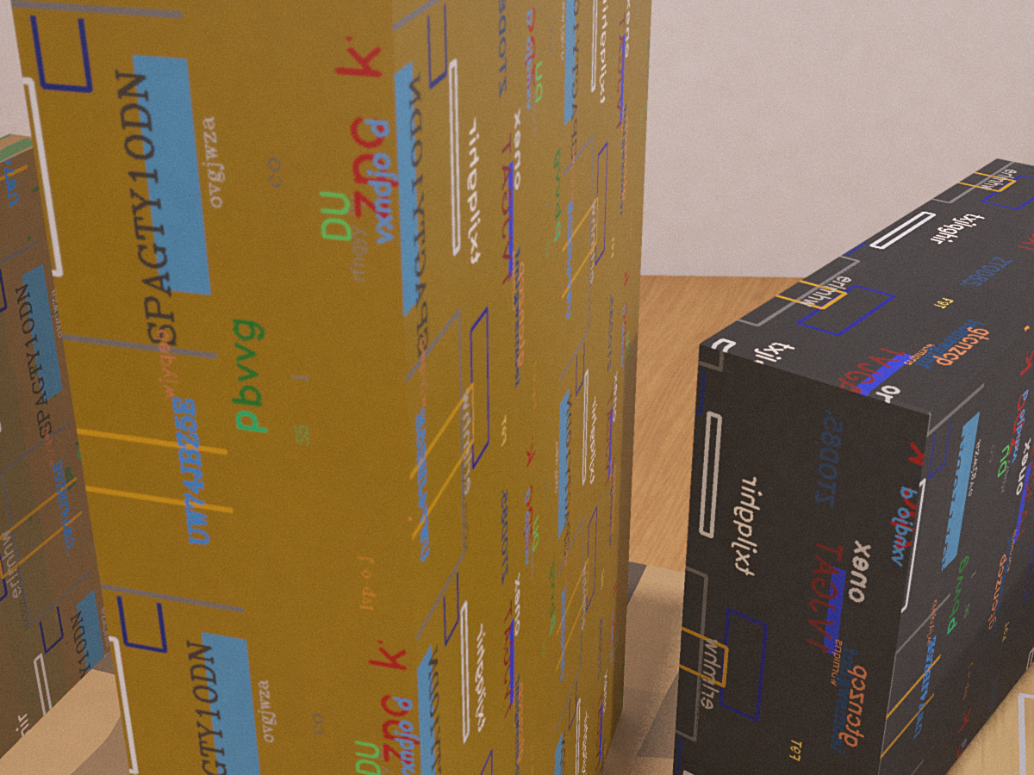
camera distance difference the surface at 826,258 vs the surface at 264,402:
2.601 m
camera distance difference the surface at 801,189 vs the surface at 377,5:
2.573 m
camera distance difference the surface at 712,126 vs the surface at 964,707:
2.277 m
the surface at 744,641 depth:
0.398 m
3D dist the surface at 744,641 to the surface at 712,126:
2.399 m
distance the surface at 801,189 to the surface at 964,707:
2.407 m
